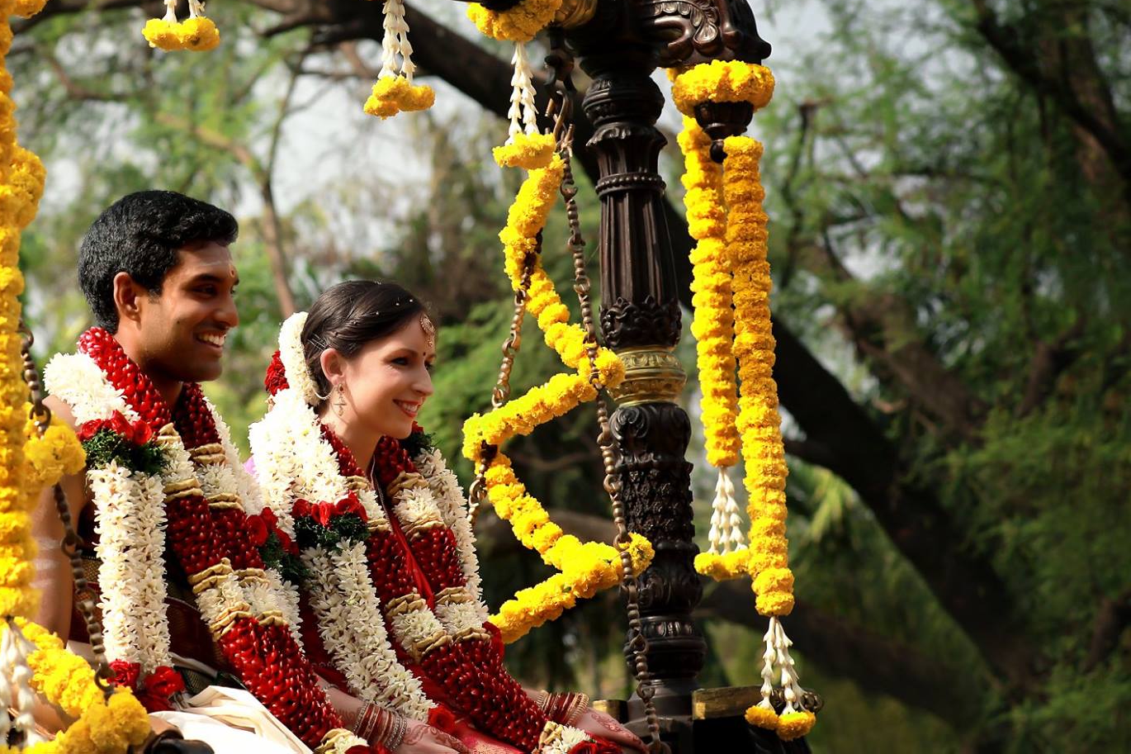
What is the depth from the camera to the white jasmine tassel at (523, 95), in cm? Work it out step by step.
Opposite edges: (515, 42), (525, 134)
Real size parallel to the image plane ~ 22.4 cm
Size in the image = sqrt((525 - 515)**2 + (134 - 42)**2) = 93 px
Focal length ~ 3830 px
Depth = focal length * real size / size in the image = 3830 * 22.4 / 93 = 922.5 cm
